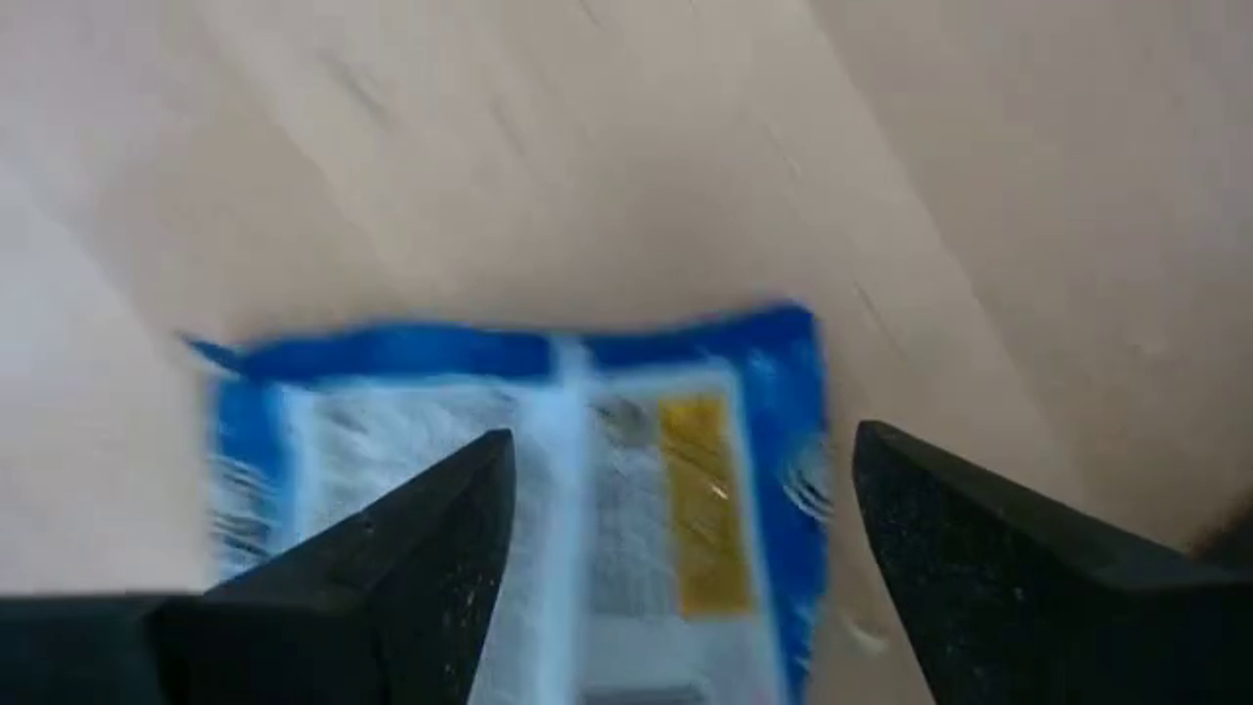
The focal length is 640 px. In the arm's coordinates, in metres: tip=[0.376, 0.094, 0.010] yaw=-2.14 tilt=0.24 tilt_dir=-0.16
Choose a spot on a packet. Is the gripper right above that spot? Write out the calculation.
Packet: at (662, 586)
Where the gripper would land: (688, 446)
Gap right in the image ≈ -0.004 m
Gap up in the image ≈ -0.027 m
Image right, in the arm's axes = (cos(yaw), sin(yaw)) = (cos(-2.14), sin(-2.14)) = (-0.539, -0.842)
Image up, in the arm's axes = (-sin(yaw), cos(yaw)) = (0.842, -0.539)
Move = gap right × image right + gap up × image up = -0.004 × (-0.539, -0.842) + (-0.027) × (0.842, -0.539) = (-0.021, 0.018) m
Target = tip + move = (0.376, 0.094) + (-0.021, 0.018) = (0.355, 0.112) m
Length of the move = √((-0.021)² + 0.018²) = 0.028 m
Lined up (within 0.02 m)? 0.028 ≥ 0.02, so no
